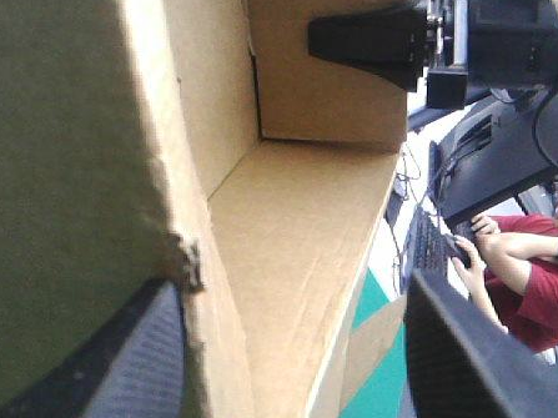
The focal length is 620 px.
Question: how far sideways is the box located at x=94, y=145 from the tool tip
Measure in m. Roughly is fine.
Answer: Left: 0.04 m.

